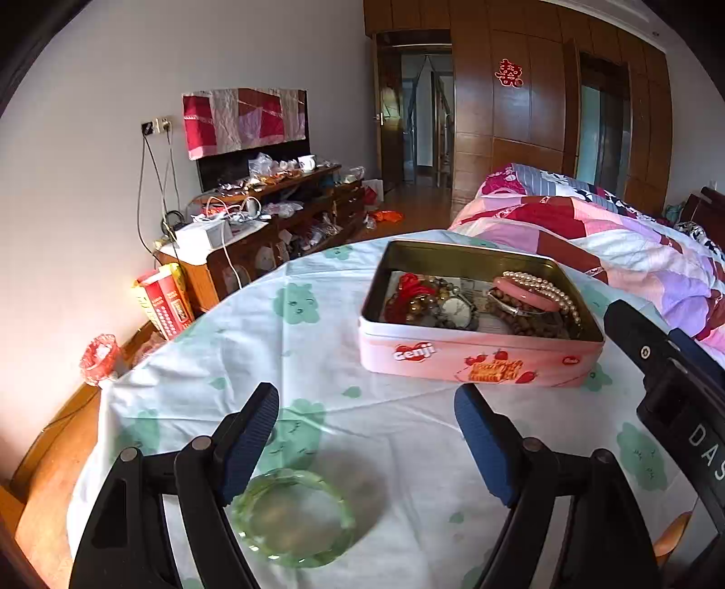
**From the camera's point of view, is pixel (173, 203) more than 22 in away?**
yep

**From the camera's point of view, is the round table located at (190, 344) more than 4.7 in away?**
yep

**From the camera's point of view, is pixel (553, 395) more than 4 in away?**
yep

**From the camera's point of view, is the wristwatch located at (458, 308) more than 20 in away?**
nope

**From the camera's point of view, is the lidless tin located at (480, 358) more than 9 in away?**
nope

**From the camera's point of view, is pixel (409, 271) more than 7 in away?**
yep

